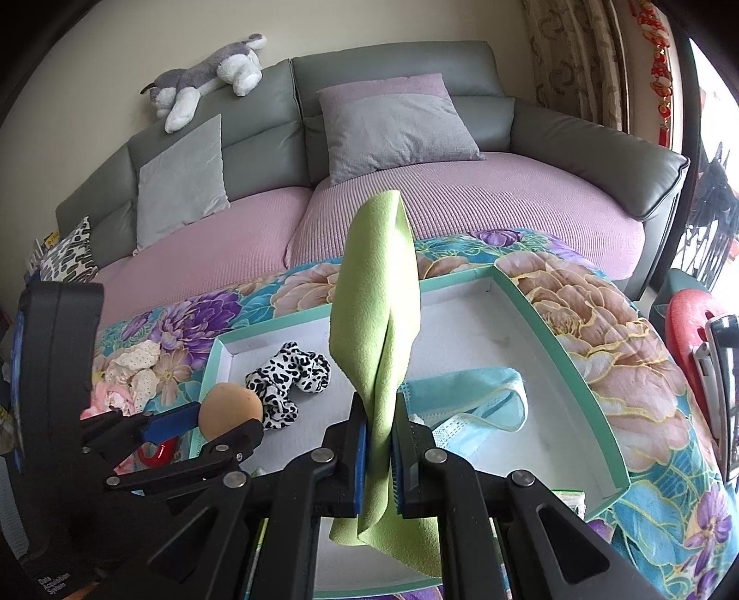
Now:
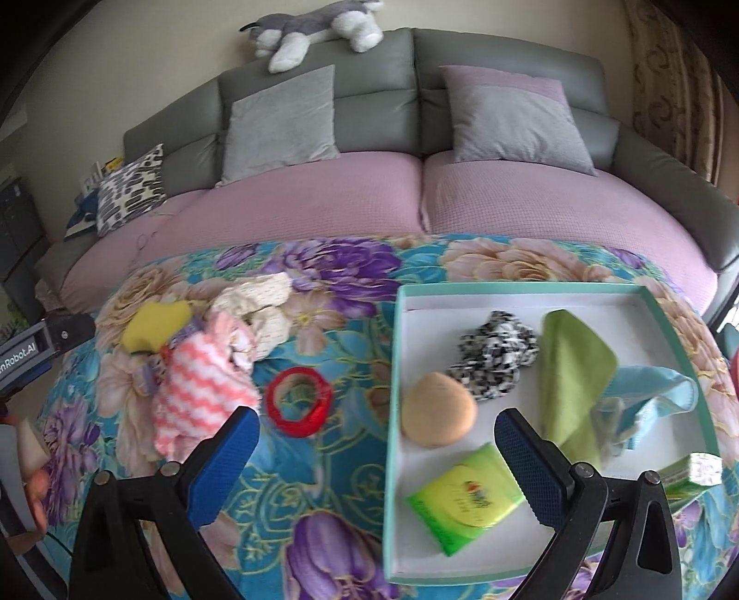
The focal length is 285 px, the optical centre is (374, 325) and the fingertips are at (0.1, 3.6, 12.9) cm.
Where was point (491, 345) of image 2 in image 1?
[253, 380]
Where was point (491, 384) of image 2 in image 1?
[266, 416]
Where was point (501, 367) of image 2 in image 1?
[265, 400]
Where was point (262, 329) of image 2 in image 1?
[136, 389]
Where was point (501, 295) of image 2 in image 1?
[314, 321]
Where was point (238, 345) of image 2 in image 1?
[115, 405]
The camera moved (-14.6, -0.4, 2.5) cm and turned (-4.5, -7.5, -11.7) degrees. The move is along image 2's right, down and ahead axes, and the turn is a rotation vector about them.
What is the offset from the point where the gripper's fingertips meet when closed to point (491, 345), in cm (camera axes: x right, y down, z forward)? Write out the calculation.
Same point in image 1: (253, 380)
Lens distortion: too large to triangulate
Depth ≈ 17.9 cm
Right of the camera ≈ 7.8 cm
Down from the camera ≈ 1.3 cm
Offset = (right, down, depth) - fingertips = (7.8, 1.3, 17.9) - (0.1, 3.6, 12.9) = (7.7, -2.3, 5.0) cm
Between the fingers? no
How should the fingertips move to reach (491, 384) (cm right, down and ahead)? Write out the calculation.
Same point in image 1: (266, 416)
Lens distortion: too large to triangulate
Depth ≈ 18.2 cm
Right of the camera ≈ 8.1 cm
Down from the camera ≈ 4.1 cm
Offset = (right, down, depth) - fingertips = (8.1, 4.1, 18.2) - (0.1, 3.6, 12.9) = (8.0, 0.5, 5.3) cm
Between the fingers? no
